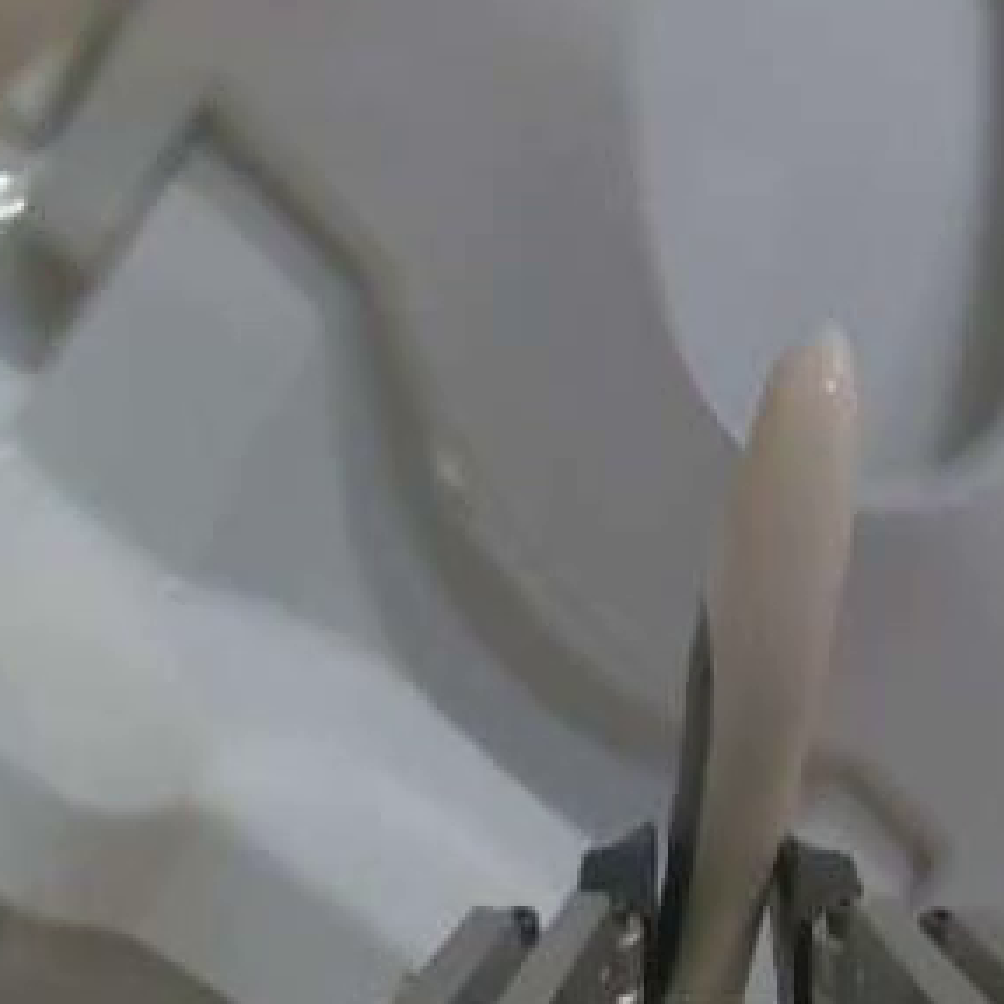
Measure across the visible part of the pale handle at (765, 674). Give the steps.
True span ~ 1.6 cm
Edges: (716, 665), (823, 685)
Span in pixels = sqrt((823 - 716)**2 + (685 - 665)**2) = 109 px
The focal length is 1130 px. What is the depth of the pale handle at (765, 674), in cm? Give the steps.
Distance = focal length * true span / span in pixels = 1130 * 1.6 / 109 = 16.6 cm
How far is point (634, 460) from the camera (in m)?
0.340
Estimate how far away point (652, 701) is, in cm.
36.9
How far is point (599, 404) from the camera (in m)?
0.333
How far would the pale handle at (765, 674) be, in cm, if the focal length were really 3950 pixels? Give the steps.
Distance = focal length * true span / span in pixels = 3950 * 1.6 / 109 = 58.0 cm
